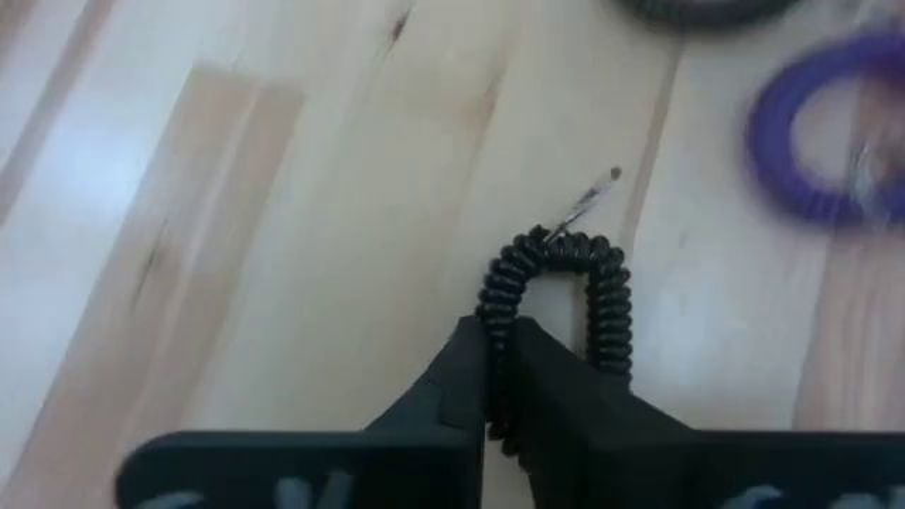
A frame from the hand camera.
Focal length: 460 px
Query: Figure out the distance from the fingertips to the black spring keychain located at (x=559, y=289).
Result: 1.8 cm, roughly.
